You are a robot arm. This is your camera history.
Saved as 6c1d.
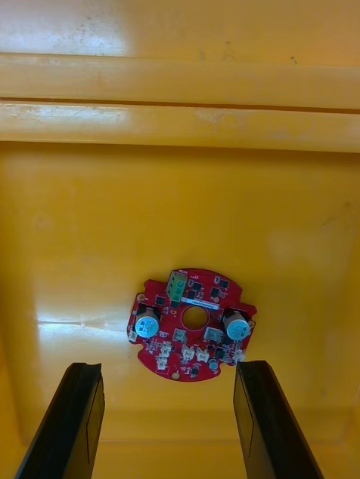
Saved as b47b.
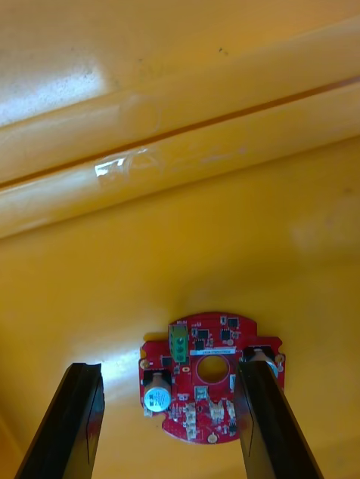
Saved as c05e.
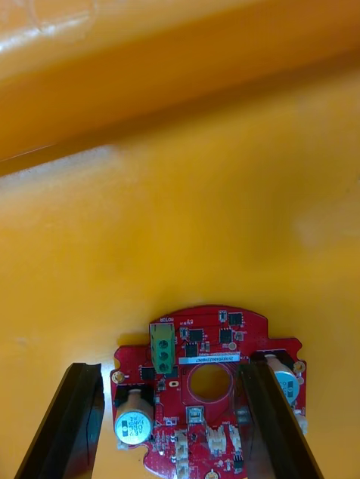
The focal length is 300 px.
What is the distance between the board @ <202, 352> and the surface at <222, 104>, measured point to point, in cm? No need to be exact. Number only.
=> 11
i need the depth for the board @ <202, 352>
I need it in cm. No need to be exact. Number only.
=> 14
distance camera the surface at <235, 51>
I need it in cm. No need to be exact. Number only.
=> 11
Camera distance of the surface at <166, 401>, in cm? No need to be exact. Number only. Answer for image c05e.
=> 14
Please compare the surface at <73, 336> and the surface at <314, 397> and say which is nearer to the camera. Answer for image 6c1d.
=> surface at <73, 336>
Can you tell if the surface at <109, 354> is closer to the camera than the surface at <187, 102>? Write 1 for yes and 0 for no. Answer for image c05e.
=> 0
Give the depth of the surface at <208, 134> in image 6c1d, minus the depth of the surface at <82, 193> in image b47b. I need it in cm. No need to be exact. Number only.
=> 3
